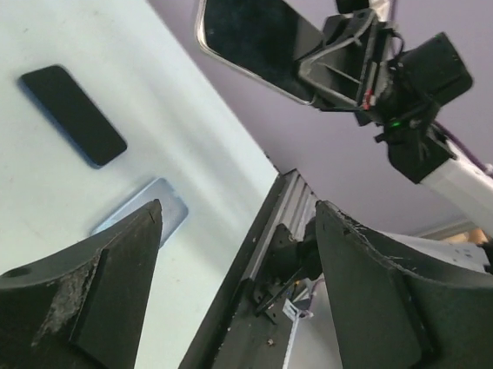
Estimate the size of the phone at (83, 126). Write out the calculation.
Actual span ≈ 14.5 cm
Edges: (37, 70), (111, 159)
Apparent span = sqrt((111 - 37)^2 + (159 - 70)^2) = 116 px
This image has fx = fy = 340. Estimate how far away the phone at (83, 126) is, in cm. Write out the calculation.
Distance = focal length * actual span / apparent span = 340 * 14.5 / 116 = 42.5 cm
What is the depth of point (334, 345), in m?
0.66
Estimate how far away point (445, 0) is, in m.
0.61
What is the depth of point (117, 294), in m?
0.10
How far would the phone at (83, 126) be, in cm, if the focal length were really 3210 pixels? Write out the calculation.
Distance = focal length * actual span / apparent span = 3210 * 14.5 / 116 = 401.2 cm
